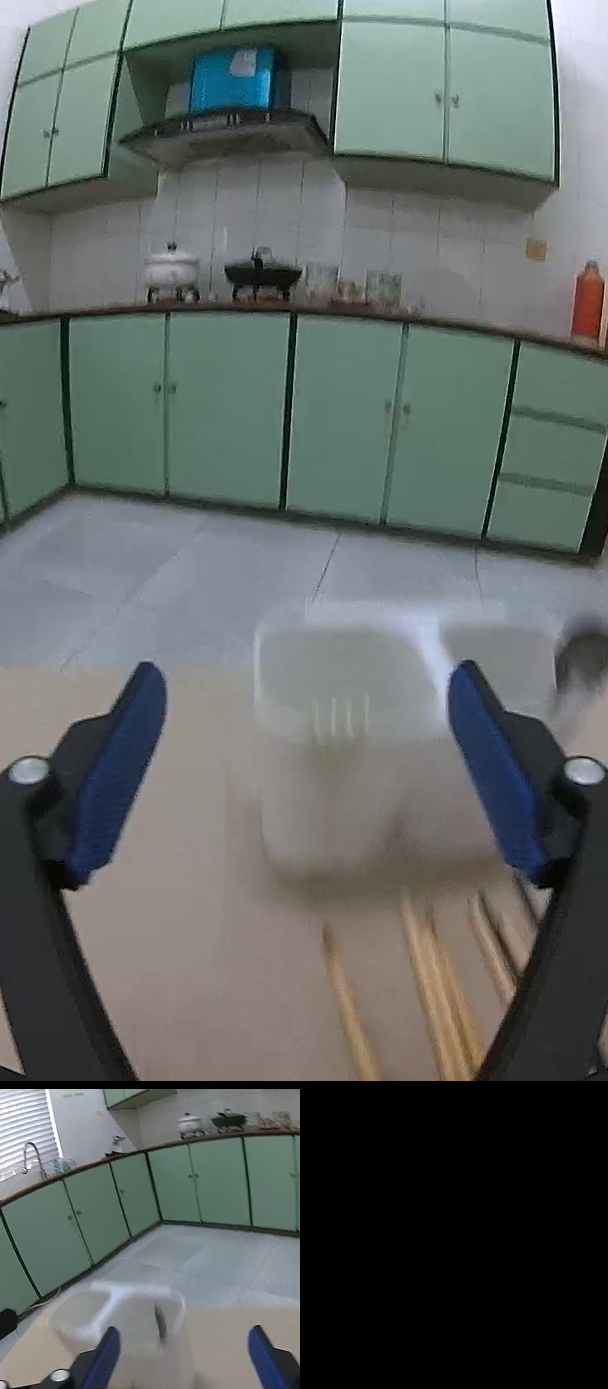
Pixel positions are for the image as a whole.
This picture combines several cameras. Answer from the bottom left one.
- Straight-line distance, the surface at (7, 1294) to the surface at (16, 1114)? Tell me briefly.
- The distance is about 1.6 metres.
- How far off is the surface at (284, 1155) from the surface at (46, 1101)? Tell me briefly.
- They're about 2.1 metres apart.
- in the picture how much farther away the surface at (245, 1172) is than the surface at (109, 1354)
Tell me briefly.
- The surface at (245, 1172) sits 1.4 metres further back.
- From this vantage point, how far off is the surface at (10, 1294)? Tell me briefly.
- It's roughly 1.3 metres from the lens.
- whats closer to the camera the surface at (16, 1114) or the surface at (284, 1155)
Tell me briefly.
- The surface at (284, 1155) is nearer.
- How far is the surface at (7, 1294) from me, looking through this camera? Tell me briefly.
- About 1.3 metres.
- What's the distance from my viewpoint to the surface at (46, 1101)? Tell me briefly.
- Depth: 1.8 metres.
